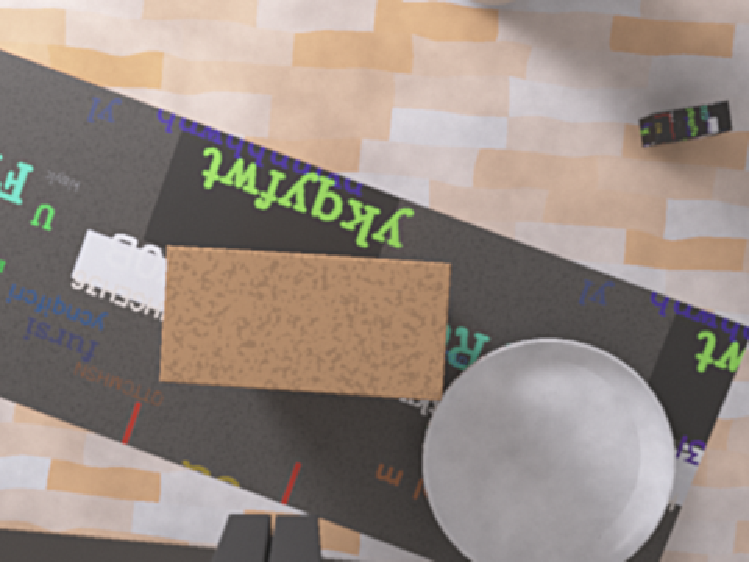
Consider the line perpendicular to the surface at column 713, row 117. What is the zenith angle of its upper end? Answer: 0°
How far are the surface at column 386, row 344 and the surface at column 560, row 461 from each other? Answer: 24.4 cm
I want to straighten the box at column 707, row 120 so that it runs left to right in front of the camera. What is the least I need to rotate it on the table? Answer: 9°
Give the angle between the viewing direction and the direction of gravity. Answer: 4°
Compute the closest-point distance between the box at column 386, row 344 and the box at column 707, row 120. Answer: 18.1 cm
